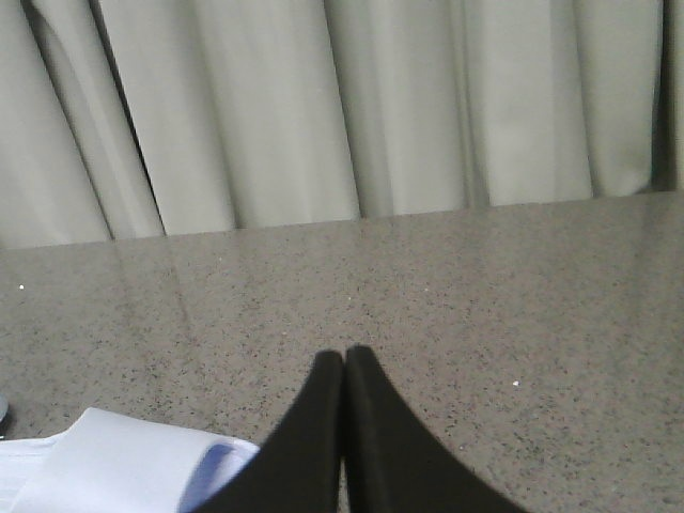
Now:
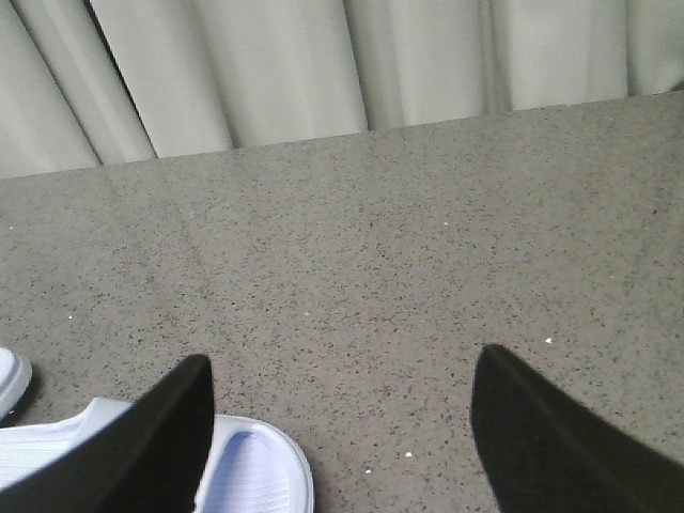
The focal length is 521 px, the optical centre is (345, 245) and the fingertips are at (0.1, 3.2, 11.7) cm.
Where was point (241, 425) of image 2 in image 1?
[221, 439]
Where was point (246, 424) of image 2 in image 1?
[226, 439]
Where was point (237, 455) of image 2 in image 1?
[218, 469]
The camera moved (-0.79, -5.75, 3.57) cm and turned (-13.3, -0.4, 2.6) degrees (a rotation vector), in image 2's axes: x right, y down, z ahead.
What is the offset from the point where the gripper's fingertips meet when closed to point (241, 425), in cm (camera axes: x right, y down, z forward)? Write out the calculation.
Same point in image 1: (221, 439)
Lens distortion: small
Corrected for the turn = (221, 439) rotated by (13.3, 0.4, -2.6) degrees = (238, 315)
Disparity in y = 315 - 425 = -110 px
Pixels from centre = 315 - 245 = 70 px
Depth = (focal length * move down - pixels from centre * move ahead) / disparity = (521 * (-5.75) - 70 * 3.57) / (-110) = (-2995.75 - 249.9) / (-110) = -3245.65 / (-110) = 29.5 cm
Right of the camera = (x - centre x) * depth / focal length = (241 - 345) * 29.5 / 521 = -5.9 cm
Down from the camera = (y - centre y) * depth / focal length = (425 - 245) * 29.5 / 521 = 10.2 cm
Offset = (right, down, depth) - fingertips = (-5.9, 10.2, 29.5) - (0.1, 3.2, 11.7) = (-6.0, 7.0, 17.8) cm
Would the fingertips close on that exact spot? no
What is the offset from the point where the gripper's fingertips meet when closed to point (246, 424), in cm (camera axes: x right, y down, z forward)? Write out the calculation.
Same point in image 1: (226, 439)
Lens distortion: small
Corrected for the turn = (226, 439) rotated by (13.3, 0.4, -2.6) degrees = (242, 315)
Disparity in y = 315 - 424 = -109 px
Pixels from centre = 315 - 245 = 70 px
Depth = (focal length * move down - pixels from centre * move ahead) / disparity = (521 * (-5.75) - 70 * 3.57) / (-109) = (-2995.75 - 249.9) / (-109) = -3245.65 / (-109) = 29.8 cm
Right of the camera = (x - centre x) * depth / focal length = (246 - 345) * 29.8 / 521 = -5.7 cm
Down from the camera = (y - centre y) * depth / focal length = (424 - 245) * 29.8 / 521 = 10.2 cm
Offset = (right, down, depth) - fingertips = (-5.7, 10.2, 29.8) - (0.1, 3.2, 11.7) = (-5.8, 7.0, 18.1) cm
Would the fingertips close on that exact spot? no
